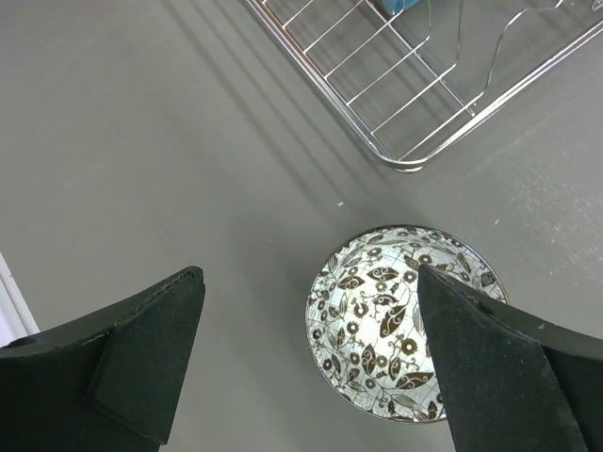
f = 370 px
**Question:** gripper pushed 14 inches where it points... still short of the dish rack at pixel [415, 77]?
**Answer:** No

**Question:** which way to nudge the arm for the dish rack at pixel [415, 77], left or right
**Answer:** Right

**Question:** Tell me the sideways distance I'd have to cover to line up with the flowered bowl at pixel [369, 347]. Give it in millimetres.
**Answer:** 43 millimetres right

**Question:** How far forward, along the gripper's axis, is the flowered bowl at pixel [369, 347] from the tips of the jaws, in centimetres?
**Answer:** 1.9 centimetres

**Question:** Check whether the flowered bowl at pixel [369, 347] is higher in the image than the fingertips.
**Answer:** No

